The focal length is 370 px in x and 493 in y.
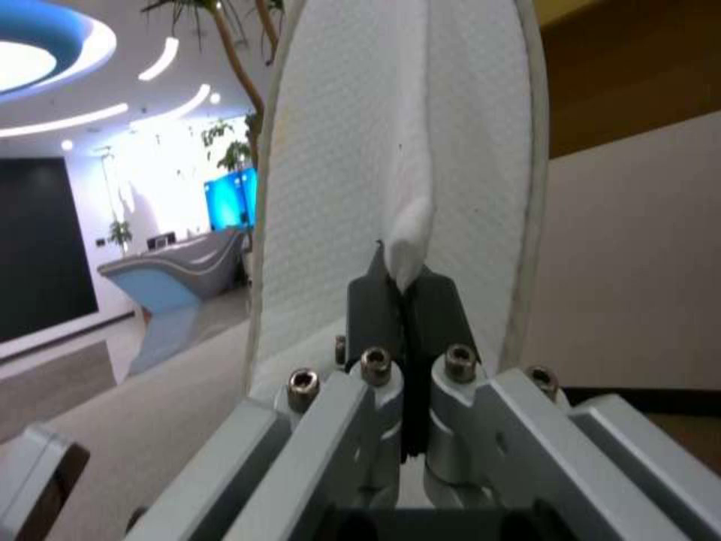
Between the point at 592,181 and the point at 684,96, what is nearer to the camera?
the point at 684,96

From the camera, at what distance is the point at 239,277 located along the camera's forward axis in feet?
18.30

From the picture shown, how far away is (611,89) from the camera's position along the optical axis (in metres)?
0.69

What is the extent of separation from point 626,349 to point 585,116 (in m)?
0.54

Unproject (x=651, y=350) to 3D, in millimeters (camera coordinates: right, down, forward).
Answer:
(771, 158, 942)

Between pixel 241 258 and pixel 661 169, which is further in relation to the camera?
pixel 241 258

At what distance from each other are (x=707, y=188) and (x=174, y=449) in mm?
1934

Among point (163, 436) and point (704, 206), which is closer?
point (704, 206)

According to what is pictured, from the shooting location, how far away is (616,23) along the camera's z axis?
653mm

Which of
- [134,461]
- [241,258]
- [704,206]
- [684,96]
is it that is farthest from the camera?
[241,258]

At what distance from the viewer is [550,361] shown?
106.9cm

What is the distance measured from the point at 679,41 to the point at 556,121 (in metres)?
0.20

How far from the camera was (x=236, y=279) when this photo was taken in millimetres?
5531

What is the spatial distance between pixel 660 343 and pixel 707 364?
0.317ft

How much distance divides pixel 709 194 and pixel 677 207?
58 millimetres

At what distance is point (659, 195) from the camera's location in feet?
2.91

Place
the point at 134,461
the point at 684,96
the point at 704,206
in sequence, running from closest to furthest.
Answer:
the point at 684,96 → the point at 704,206 → the point at 134,461

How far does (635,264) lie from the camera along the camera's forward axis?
935 millimetres

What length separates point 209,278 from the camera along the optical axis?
522.4 cm

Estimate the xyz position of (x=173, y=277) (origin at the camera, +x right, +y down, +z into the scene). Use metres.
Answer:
(-2.613, 0.071, 5.038)

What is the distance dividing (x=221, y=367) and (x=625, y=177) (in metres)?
2.33

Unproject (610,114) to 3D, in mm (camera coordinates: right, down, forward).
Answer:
(489, -229, 695)

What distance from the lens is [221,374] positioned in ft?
7.62
